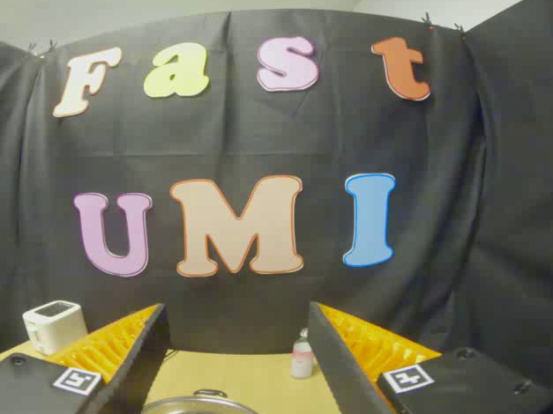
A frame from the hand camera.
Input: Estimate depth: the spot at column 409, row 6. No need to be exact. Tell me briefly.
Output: The camera is 977mm from the spot at column 409, row 6.
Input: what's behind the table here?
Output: there's a black cloth backdrop hung up with big colourful letters on it.
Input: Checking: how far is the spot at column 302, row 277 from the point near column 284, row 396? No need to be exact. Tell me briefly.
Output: Looks like 401mm.
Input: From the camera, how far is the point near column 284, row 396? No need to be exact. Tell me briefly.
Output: 581mm.
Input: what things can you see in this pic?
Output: i can see colourful letters on a dark cloth, a small white boxy thing, a little bottle, a rounded lid-like thing with a handle, and two gripper fingers with yellow-orange ribbed parts.
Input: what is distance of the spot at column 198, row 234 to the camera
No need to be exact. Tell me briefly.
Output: The spot at column 198, row 234 sits about 792mm away.
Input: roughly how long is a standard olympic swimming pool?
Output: 50 metres
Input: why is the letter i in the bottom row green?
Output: it's not green, it's blue
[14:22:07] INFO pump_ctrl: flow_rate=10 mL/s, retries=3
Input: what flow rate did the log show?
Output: the log showed a flow rate of 10 mL/s.
